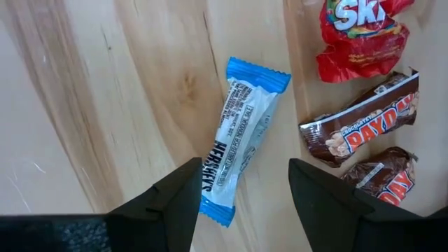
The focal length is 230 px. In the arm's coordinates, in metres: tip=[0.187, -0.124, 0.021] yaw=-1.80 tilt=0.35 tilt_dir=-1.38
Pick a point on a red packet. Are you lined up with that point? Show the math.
Red packet: at (360, 35)
Where the gripper would land: (240, 161)
Gap right in the picture: about 0.065 m
Gap up in the picture: about 0.064 m
Picture right, in the arm's axes = (cos(yaw), sin(yaw)) = (cos(-1.80), sin(-1.80)) = (-0.227, -0.974)
Picture up, in the arm's axes = (-sin(yaw), cos(yaw)) = (0.974, -0.227)
Move = gap right * picture right + gap up * picture up = 0.065 * (-0.227, -0.974) + 0.064 * (0.974, -0.227) = (0.048, -0.078) m
Target = tip + move = (0.187, -0.124) + (0.048, -0.078) = (0.235, -0.202) m
Length of the move = sqrt(0.048^2 + (-0.078)^2) = 0.092 m
Lined up (within 0.02 m)? 0.092 >= 0.02, so no
